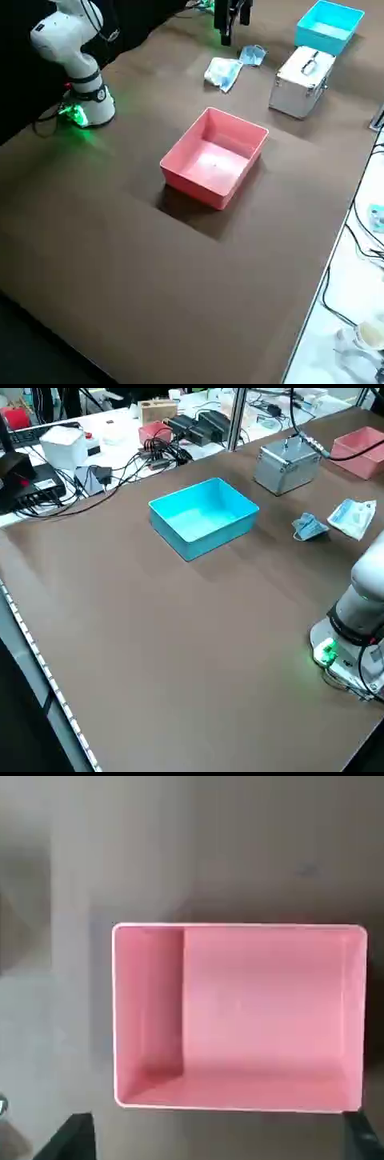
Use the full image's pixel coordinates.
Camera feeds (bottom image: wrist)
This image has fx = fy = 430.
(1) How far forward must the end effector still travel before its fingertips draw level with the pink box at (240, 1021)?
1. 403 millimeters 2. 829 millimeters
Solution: 1
